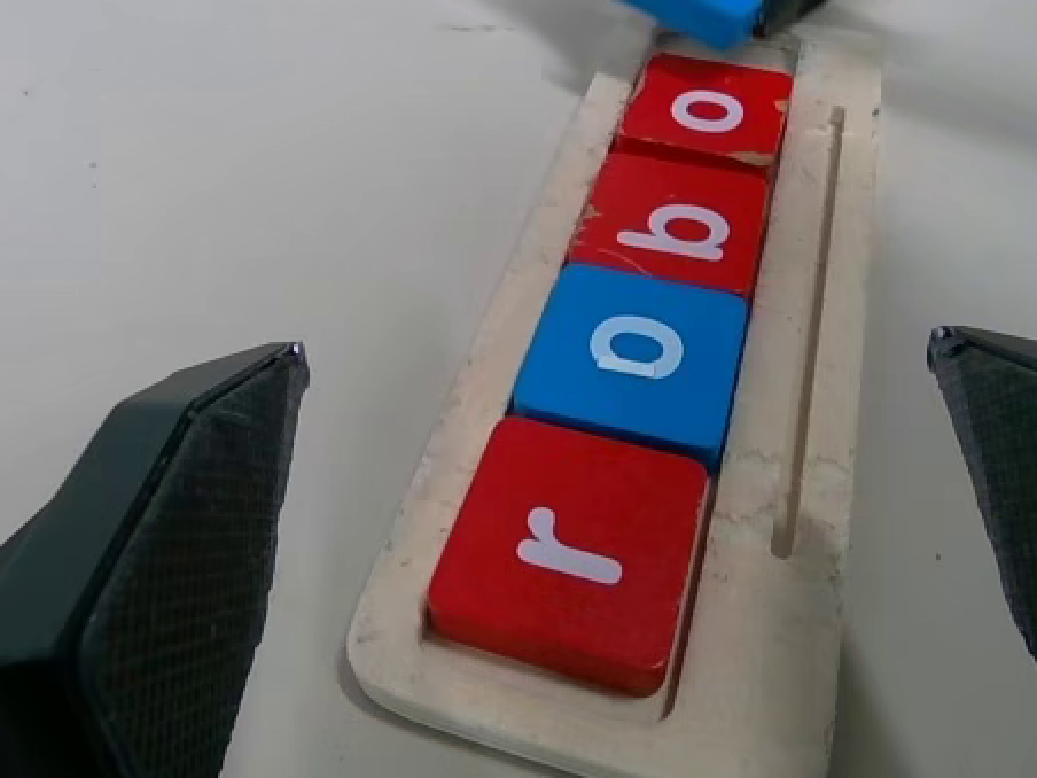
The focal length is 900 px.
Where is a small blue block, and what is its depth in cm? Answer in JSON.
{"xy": [636, 356], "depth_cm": 13.8}
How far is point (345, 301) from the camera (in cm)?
15.8
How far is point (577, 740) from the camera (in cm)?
10.6
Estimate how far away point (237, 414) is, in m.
0.084
